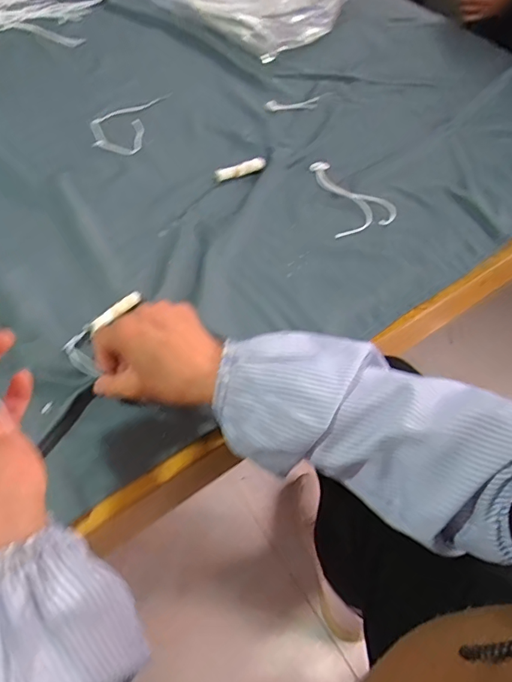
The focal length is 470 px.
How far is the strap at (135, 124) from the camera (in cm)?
69.3
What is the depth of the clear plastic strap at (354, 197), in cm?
62.6
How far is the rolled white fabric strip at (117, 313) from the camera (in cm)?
48.6
